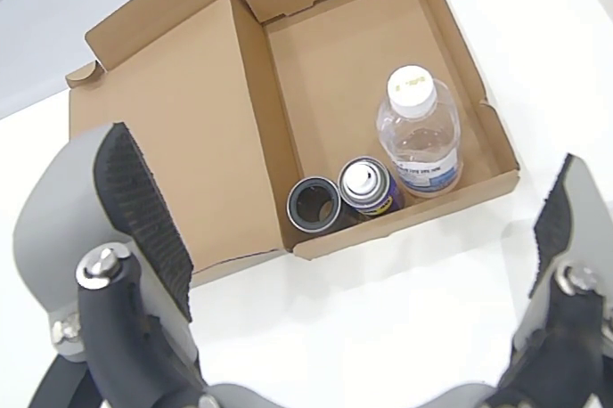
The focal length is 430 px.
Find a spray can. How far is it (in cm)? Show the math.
Position in the image: (369, 188)
Edge pixels: (344, 200), (390, 177)
Size in the image = √((390 - 344)² + (200 - 177)²) = 51 px
Actual size ≈ 4.2 cm
Distance from the camera = focal length × actual size / size in the image = 430 × 4.2 / 51 = 35.4 cm
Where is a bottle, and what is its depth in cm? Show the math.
Position in the image: (420, 133)
Edge pixels: (378, 132), (460, 130)
Size in the image = √((460 - 378)² + (132 - 130)²) = 82 px
Actual size ≈ 5.9 cm
Distance from the camera = focal length × actual size / size in the image = 430 × 5.9 / 82 = 30.9 cm
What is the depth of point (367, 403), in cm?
38.5
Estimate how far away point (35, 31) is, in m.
1.891
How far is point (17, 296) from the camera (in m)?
0.502
